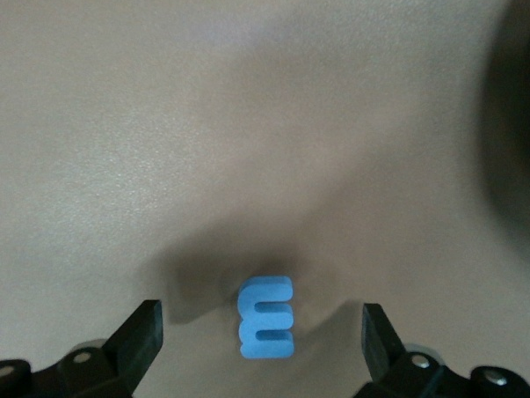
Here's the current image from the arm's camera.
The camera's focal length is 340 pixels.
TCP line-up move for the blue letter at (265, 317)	Right: 2 millimeters, up: 8 millimeters
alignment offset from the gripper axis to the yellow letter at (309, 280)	Yellow letter not visible
